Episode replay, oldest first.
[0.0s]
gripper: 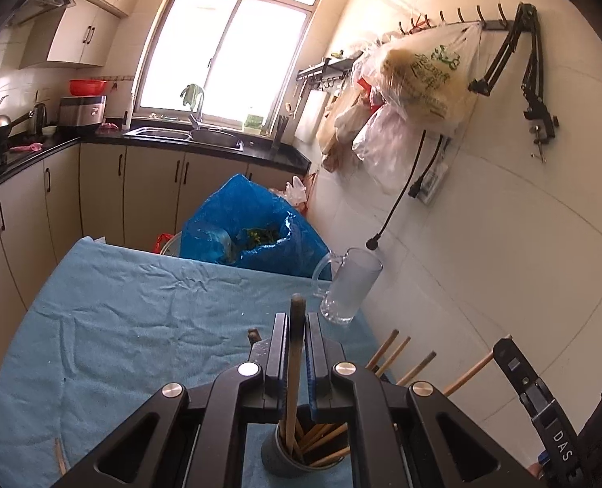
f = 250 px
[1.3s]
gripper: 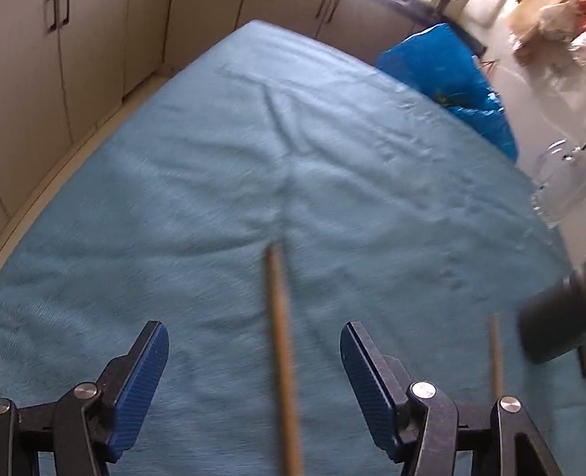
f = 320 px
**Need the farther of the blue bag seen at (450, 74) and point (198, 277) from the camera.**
blue bag seen at (450, 74)

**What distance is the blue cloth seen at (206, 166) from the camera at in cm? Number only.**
22

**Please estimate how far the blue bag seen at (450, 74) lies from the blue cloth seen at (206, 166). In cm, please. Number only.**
77

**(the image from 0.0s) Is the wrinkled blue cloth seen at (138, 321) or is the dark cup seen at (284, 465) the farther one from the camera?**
wrinkled blue cloth

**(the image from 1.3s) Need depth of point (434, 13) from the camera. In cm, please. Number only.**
134

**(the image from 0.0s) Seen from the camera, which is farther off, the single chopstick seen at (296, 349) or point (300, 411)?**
point (300, 411)

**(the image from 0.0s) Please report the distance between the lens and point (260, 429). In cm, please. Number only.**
27

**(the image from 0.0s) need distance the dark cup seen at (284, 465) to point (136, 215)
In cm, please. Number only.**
155

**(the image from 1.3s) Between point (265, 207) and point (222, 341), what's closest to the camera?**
point (222, 341)

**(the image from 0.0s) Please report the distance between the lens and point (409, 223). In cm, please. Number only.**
62

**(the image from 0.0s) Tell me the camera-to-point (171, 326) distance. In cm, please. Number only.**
36

